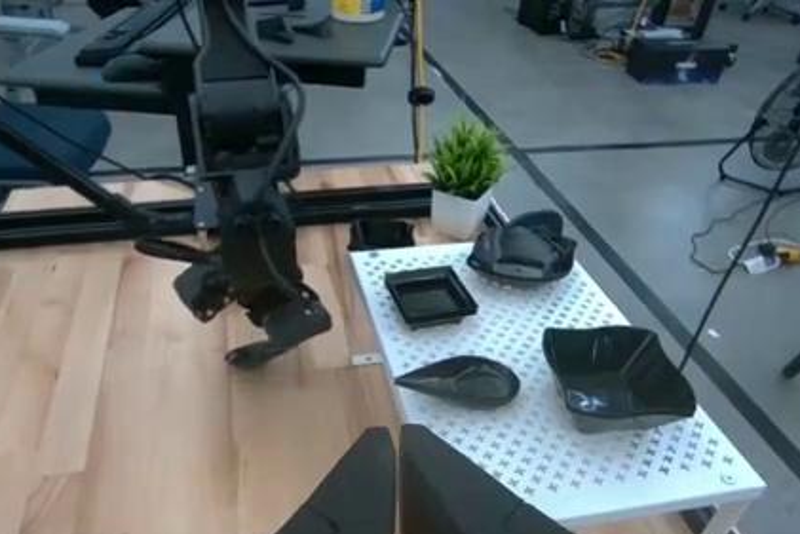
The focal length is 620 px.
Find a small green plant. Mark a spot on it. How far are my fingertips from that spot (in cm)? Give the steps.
Where the fingertips would meet: at (399, 450), depth ≈ 10.9 cm
Small green plant: at (468, 151), depth ≈ 81.1 cm
Ahead = object depth − fingertip depth = 81.1 − 10.9 = 70.2 cm
Right of the fingertips ≈ 16.0 cm
Down from the fingertips ≈ -27.5 cm
Total distance = √(ahead² + right² + down²) = √(70.2² + 16.0² + (-27.5)²) = 77.1 cm
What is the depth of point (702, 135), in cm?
338.4
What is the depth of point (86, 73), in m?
1.213
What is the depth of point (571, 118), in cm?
355.5
